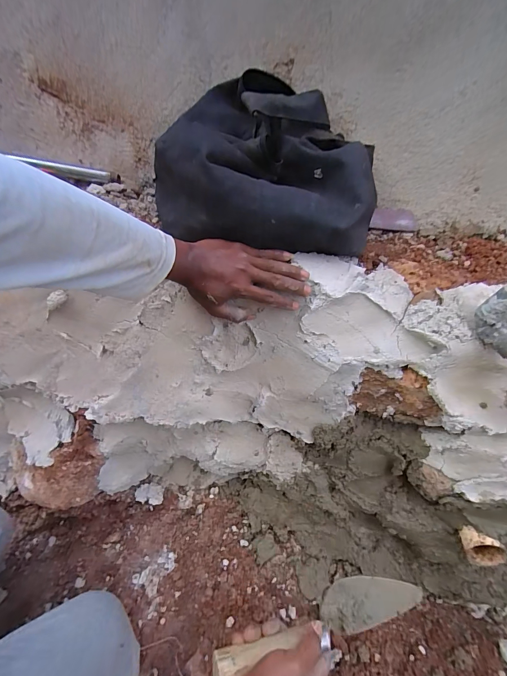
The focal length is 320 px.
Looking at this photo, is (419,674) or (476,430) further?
(419,674)

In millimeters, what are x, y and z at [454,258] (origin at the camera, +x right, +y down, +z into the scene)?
(311, -124, 495)

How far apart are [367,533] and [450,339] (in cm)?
47.0

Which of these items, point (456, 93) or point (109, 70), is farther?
point (109, 70)

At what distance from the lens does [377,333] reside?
45.9 cm

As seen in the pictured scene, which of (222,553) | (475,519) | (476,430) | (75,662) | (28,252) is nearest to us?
(28,252)

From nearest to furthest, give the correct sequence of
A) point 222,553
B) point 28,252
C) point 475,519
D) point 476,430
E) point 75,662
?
point 28,252
point 75,662
point 476,430
point 475,519
point 222,553

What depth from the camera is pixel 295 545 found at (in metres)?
0.709

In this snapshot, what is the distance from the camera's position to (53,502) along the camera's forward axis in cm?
61.1

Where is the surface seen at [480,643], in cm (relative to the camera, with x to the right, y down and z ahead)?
(42.0, 56.6, 59.9)

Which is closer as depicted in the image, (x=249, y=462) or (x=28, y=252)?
(x=28, y=252)

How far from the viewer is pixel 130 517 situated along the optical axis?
2.346ft

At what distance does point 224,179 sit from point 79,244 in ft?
0.624

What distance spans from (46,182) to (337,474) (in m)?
0.618

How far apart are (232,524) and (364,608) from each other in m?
0.367

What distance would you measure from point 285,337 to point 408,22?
1.634 ft

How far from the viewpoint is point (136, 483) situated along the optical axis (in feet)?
2.321

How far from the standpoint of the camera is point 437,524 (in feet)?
1.875

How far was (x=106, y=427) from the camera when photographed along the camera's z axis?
612 millimetres

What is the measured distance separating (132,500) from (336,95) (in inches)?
35.27

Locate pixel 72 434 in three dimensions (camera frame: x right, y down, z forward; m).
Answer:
(-0.339, 0.181, 0.599)

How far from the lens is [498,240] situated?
542 millimetres

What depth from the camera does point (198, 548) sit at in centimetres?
69.3
